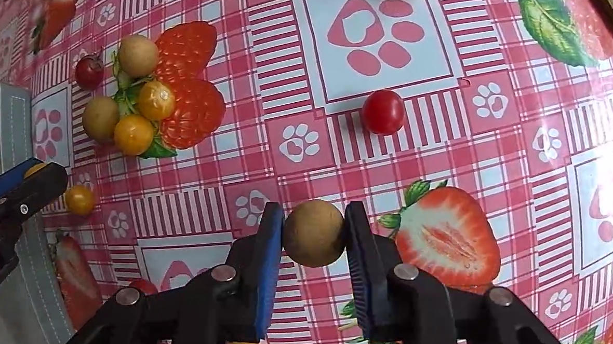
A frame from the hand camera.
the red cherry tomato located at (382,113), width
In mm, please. 19
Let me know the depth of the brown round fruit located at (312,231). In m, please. 0.106
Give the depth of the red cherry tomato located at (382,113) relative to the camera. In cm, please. 13.5
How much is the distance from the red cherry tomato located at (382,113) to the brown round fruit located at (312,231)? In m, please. 0.059
